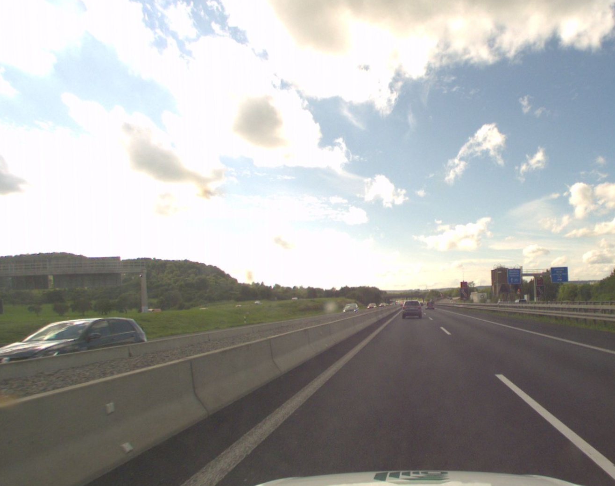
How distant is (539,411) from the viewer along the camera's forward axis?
17.6ft

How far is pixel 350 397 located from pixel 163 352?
14.6 feet

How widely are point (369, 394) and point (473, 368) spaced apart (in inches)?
142

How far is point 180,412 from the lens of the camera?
5.92m

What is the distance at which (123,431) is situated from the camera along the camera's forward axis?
16.1 feet

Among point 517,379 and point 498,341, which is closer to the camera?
point 517,379

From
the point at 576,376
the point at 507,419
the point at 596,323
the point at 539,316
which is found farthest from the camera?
the point at 539,316

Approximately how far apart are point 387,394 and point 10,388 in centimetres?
490

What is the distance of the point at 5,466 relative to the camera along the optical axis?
146 inches

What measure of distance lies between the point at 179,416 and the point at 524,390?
206 inches

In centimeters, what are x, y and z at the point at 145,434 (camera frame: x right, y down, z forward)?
(-168, 205, 513)

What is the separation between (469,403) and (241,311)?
2857 inches

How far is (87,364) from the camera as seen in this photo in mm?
8539

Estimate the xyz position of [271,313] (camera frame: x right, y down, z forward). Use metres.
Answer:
(-5.52, 12.09, 80.36)

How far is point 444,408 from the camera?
233 inches

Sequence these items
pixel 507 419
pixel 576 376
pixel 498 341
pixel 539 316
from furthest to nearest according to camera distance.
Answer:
pixel 539 316
pixel 498 341
pixel 576 376
pixel 507 419

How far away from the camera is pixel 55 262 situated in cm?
7051

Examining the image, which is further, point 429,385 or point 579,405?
point 429,385

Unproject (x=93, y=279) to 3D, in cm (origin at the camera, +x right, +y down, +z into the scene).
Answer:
(-2798, 541, 6945)

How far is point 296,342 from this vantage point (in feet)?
39.4

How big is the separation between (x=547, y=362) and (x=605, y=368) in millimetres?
1545

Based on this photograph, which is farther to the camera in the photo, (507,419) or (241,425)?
(241,425)

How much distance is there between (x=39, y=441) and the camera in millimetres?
4026
